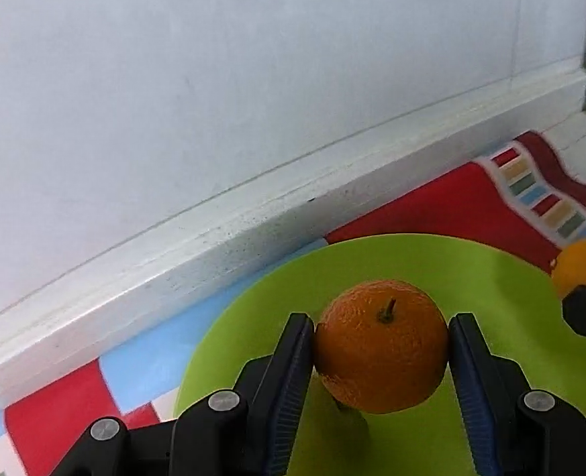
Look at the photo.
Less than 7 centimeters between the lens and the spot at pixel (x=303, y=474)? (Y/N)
N.
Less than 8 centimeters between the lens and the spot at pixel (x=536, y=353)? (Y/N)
N.
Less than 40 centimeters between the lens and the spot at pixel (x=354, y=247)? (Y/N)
Y.
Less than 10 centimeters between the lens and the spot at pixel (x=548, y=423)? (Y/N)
Y.
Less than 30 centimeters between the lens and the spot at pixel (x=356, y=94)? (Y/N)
Y.
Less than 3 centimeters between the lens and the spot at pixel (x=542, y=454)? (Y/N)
N.
